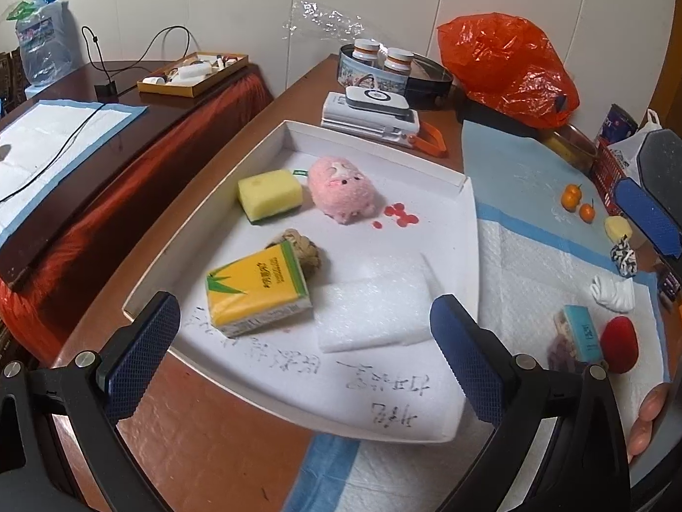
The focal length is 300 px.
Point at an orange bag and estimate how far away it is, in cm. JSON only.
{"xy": [505, 66], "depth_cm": 43.5}
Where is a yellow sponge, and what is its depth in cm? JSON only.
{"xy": [270, 192], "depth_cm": 29.6}
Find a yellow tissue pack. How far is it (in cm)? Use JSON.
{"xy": [257, 291], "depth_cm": 20.8}
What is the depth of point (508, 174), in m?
0.427
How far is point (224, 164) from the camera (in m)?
0.365
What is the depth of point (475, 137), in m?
0.489
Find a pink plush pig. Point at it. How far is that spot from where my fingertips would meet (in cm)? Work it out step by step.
Where the fingertips would meet: pixel (304, 294), depth ~ 13.1 cm
Pink plush pig: pixel (344, 194), depth ~ 29.5 cm
Ahead = object depth - fingertip depth = 29.5 - 13.1 = 16.4 cm
Right of the fingertips ~ 3.9 cm
Down from the fingertips ~ -5.5 cm
Distance = sqrt(ahead**2 + right**2 + down**2) = sqrt(16.4**2 + 3.9**2 + (-5.5)**2) = 17.7 cm
